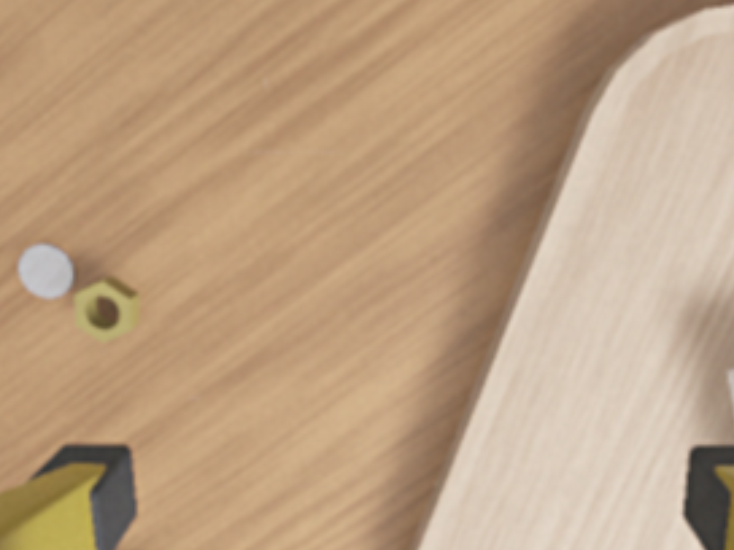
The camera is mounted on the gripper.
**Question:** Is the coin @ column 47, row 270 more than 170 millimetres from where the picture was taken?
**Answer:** Yes

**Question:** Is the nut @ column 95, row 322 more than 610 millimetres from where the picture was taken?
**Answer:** No

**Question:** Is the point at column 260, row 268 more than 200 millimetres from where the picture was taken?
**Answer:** Yes

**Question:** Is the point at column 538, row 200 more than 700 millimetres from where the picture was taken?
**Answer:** No

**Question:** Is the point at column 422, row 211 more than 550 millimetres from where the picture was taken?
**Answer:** No

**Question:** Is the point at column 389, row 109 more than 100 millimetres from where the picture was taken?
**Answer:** Yes

